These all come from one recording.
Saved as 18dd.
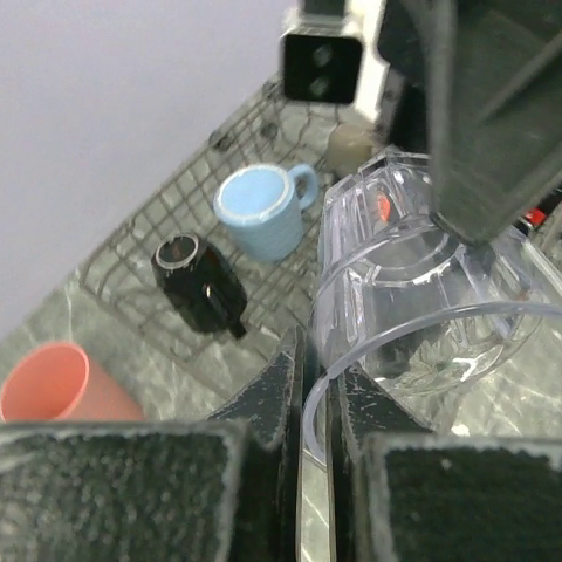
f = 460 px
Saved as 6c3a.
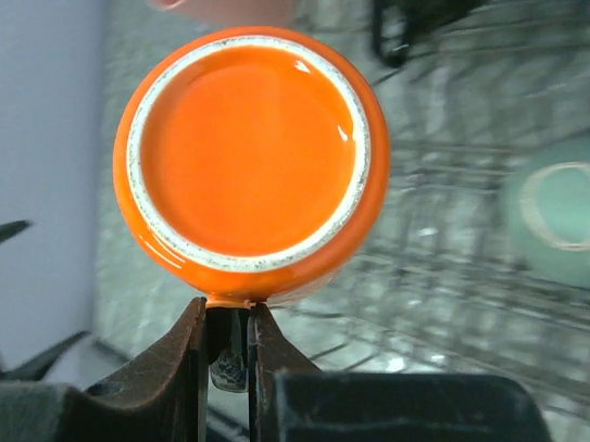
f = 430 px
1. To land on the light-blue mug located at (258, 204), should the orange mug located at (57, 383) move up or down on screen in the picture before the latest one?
Up.
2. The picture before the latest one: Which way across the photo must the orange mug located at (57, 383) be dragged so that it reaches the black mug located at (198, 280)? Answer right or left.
Right.
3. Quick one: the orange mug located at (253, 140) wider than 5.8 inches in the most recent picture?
No.
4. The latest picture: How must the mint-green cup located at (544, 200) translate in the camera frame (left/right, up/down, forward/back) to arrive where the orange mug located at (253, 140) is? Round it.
6 inches to the left, 0 inches up, 5 inches back.
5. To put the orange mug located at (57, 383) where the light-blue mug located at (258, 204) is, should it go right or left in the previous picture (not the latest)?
Right.
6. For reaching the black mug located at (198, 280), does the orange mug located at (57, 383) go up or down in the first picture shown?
Up.
